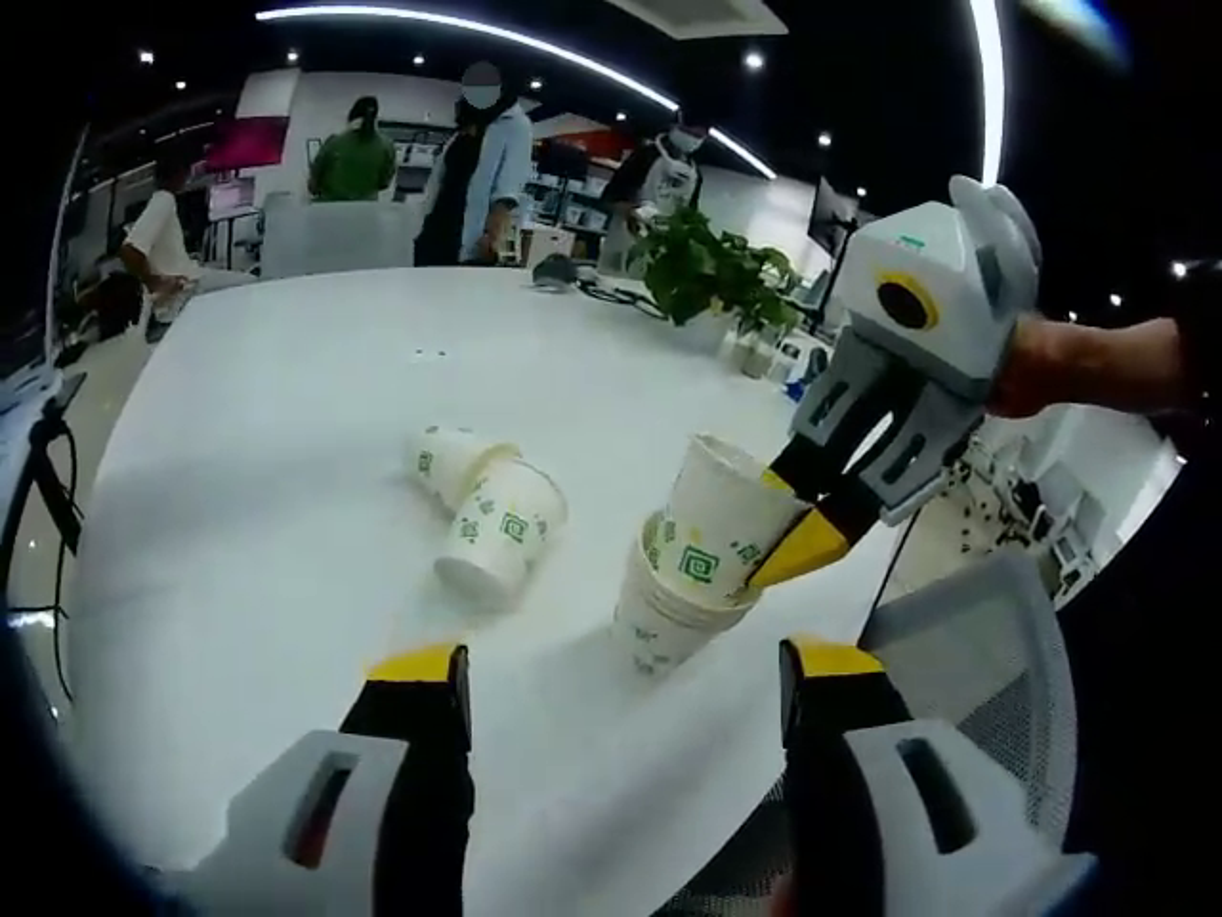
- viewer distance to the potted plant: 71.8 cm
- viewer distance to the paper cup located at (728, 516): 16.9 cm
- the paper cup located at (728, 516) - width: 5.3 cm
